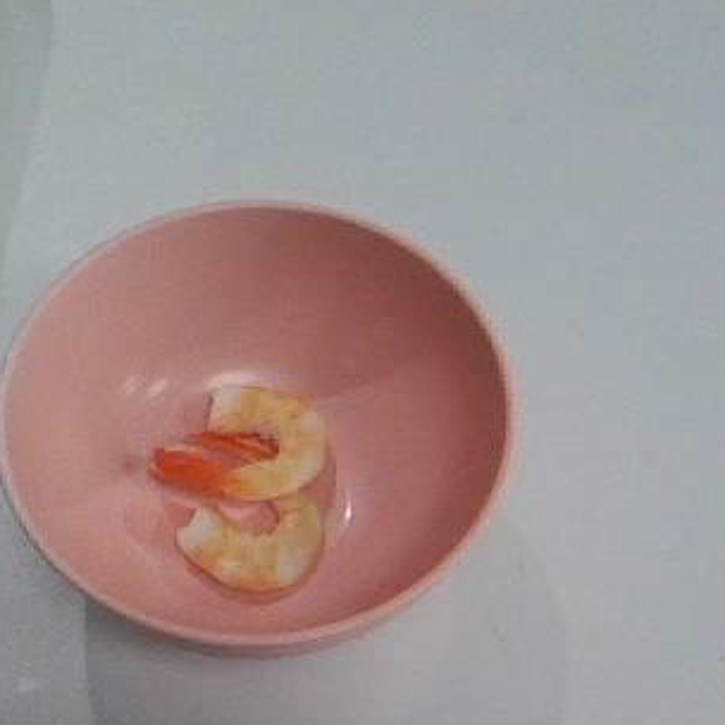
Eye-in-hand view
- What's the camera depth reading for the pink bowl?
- 34.8 cm
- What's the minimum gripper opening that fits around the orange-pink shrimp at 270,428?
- 4.1 cm
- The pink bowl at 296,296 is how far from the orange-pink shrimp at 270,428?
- 3.9 cm
